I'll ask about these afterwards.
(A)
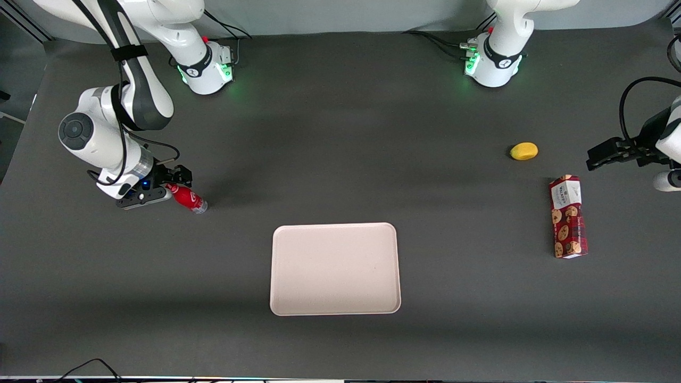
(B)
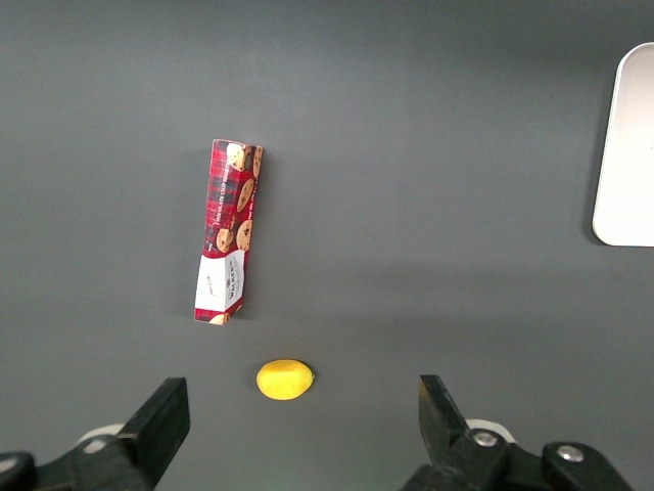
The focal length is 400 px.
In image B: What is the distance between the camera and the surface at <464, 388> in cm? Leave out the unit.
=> 61.9
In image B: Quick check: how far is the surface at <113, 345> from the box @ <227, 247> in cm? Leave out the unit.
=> 26.0
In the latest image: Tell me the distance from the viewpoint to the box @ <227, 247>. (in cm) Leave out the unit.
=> 49.2
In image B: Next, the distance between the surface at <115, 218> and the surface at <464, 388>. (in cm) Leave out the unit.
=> 57.6
